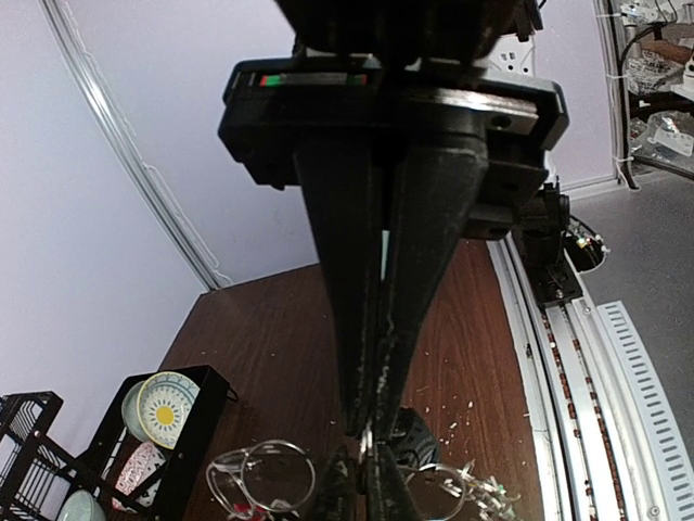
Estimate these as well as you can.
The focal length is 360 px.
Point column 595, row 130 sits 57.2 centimetres from the camera.
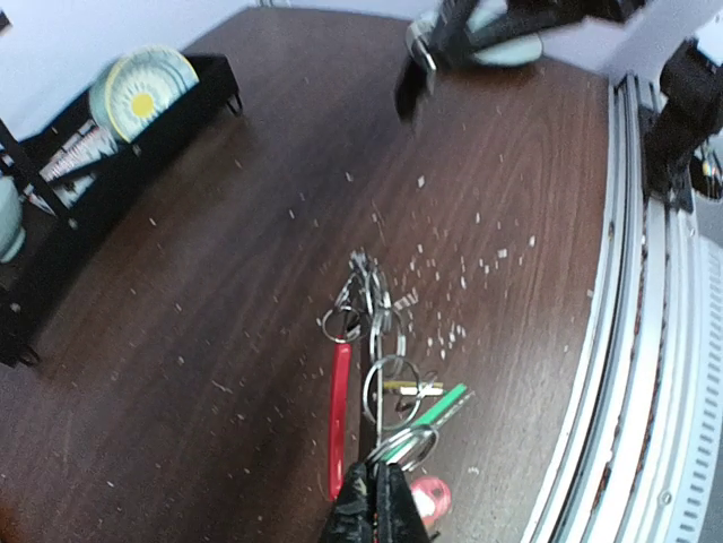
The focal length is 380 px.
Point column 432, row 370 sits 26.4 centimetres from the camera.
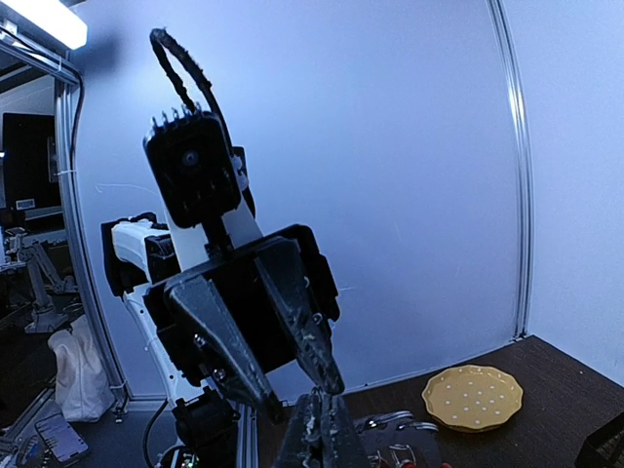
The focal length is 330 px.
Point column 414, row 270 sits 69.4 centimetres from the camera.
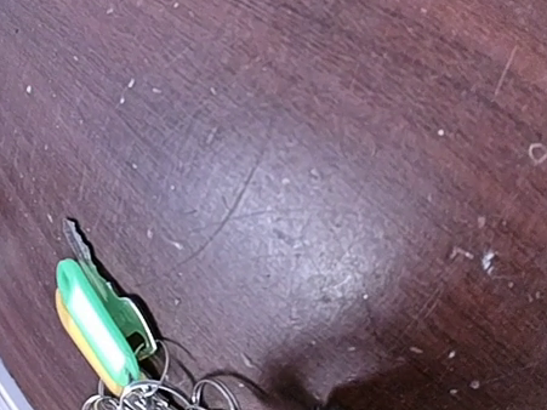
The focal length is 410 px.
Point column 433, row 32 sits 6.7 centimetres from the camera.
